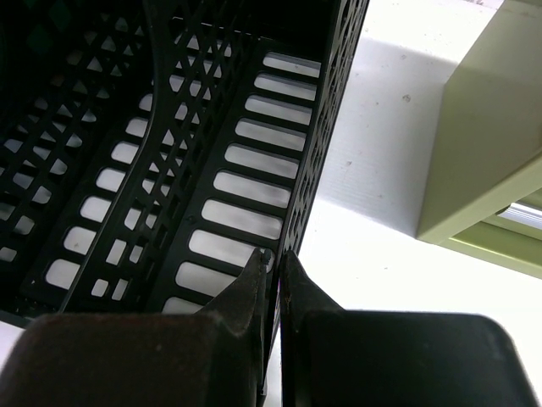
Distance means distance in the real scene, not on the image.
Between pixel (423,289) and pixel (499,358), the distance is eight inches.
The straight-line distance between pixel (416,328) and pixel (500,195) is six inches.
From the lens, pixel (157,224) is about eight inches away.
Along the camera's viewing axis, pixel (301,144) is ten inches out.
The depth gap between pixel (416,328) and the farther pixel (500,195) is five inches.
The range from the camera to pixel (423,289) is nine inches.
